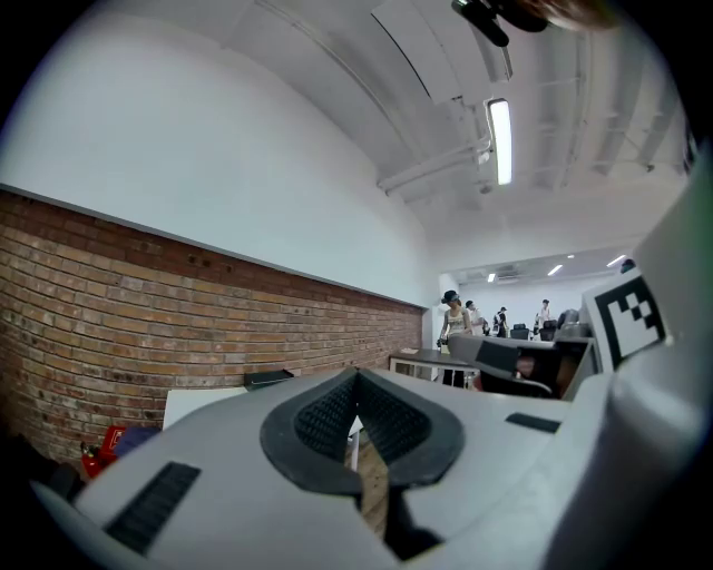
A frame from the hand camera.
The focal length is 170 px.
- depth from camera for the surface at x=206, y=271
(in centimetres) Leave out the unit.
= 68.9
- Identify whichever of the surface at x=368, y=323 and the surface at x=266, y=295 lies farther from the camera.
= surface at x=368, y=323
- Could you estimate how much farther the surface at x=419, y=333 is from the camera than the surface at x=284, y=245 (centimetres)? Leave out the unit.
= 194.1
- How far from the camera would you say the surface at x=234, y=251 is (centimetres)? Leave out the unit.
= 69.4
